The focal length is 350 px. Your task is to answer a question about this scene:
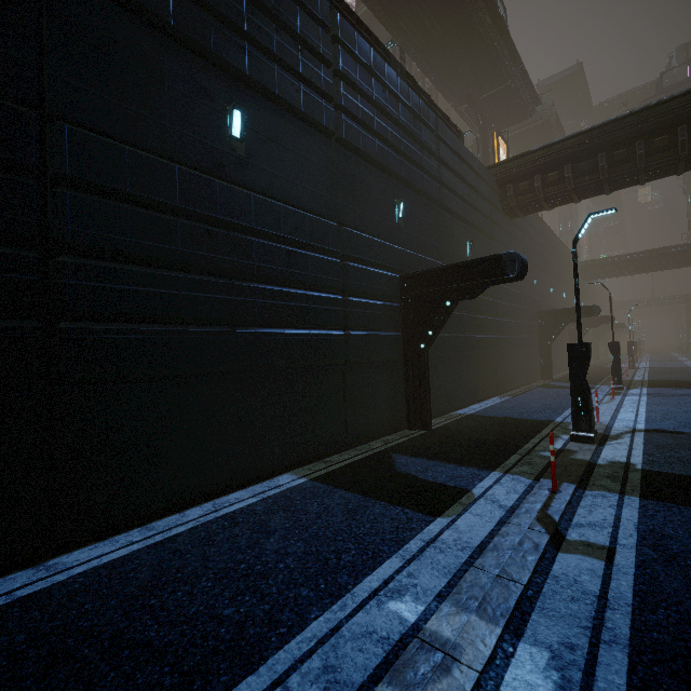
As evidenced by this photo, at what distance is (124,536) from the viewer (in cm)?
501

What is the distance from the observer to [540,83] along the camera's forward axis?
51.9 metres

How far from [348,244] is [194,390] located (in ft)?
17.9

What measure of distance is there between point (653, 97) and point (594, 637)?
59.1 m

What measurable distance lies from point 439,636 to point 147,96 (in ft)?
27.6

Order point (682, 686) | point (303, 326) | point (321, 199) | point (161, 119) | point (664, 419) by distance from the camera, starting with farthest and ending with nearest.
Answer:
point (664, 419)
point (321, 199)
point (303, 326)
point (161, 119)
point (682, 686)

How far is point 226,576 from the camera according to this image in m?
3.98

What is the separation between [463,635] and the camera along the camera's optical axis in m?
2.98

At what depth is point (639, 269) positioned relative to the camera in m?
38.2

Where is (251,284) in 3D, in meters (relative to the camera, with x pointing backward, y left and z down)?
(-6.98, 1.91, -1.23)

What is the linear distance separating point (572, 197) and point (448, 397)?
13.0 m

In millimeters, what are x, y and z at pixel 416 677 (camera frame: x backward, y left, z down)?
(-2615, -535, 2513)

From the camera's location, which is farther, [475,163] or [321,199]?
[475,163]

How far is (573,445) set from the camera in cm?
840

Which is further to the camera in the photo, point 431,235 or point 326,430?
point 431,235

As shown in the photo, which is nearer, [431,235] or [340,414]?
[340,414]

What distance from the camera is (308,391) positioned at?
823 cm

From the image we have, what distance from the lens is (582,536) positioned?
4.48 meters

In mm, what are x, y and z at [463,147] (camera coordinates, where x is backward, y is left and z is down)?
(-15820, -5414, -9072)

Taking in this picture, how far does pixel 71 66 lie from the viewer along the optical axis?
5.08 m

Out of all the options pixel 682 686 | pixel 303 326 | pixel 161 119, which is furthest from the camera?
pixel 303 326

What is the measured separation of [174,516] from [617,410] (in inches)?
570

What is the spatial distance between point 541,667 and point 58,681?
12.4 ft
